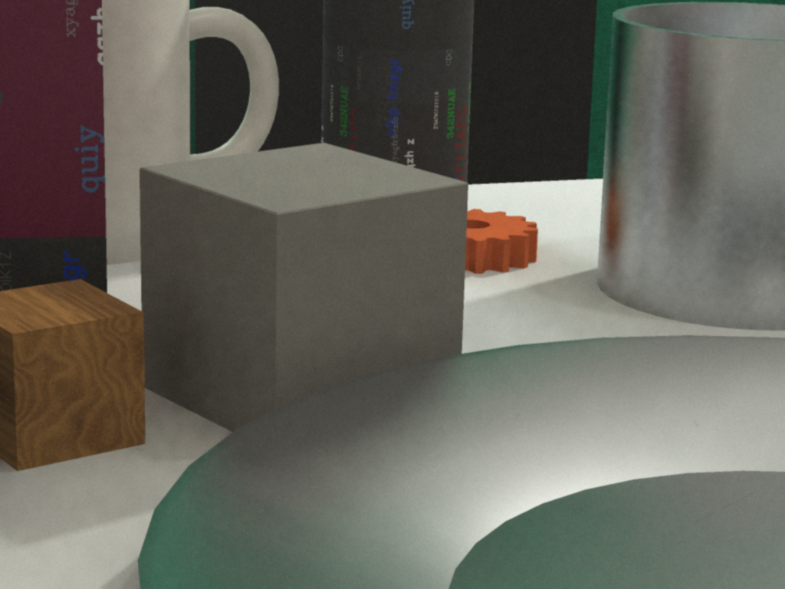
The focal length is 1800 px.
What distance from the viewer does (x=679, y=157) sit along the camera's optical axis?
522 mm

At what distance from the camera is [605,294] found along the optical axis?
1.832 ft

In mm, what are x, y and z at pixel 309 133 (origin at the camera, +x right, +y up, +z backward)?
(-116, 224, -2506)

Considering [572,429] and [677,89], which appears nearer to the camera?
[572,429]

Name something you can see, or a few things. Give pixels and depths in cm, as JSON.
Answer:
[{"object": "block", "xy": [69, 374], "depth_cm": 40.9}]

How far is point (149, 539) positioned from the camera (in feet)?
1.077

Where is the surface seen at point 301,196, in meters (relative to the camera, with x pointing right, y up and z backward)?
(-0.021, 0.023, -0.422)

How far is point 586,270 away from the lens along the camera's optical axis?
58.6cm

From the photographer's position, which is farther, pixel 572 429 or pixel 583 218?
pixel 583 218

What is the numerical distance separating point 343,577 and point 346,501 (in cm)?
3.2

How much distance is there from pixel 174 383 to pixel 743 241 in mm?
175

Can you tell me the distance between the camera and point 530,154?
273.5cm

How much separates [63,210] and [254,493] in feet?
0.405

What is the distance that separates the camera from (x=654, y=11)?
0.575 m

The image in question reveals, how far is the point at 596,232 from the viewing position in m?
0.634

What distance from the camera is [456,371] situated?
0.429 meters

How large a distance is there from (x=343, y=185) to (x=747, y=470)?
116 millimetres

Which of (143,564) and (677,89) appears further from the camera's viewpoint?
(677,89)
